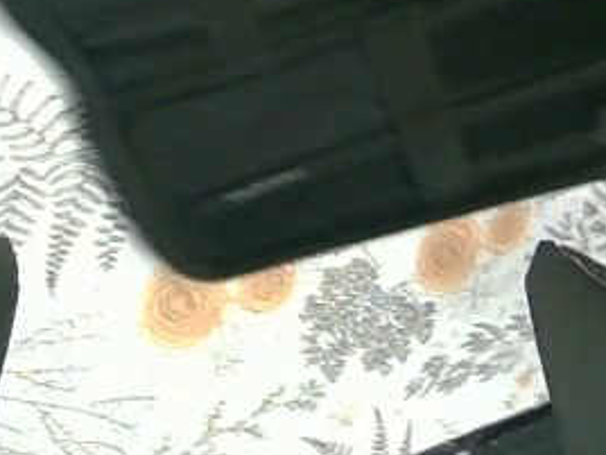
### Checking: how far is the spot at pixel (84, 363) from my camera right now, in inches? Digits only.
13.5

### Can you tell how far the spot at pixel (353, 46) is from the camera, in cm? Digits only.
28.7

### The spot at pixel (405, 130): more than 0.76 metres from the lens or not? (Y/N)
N

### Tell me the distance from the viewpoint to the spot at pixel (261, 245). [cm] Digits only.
34.5

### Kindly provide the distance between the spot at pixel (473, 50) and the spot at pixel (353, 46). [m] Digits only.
0.039

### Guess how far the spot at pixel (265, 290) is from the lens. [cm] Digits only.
38.4

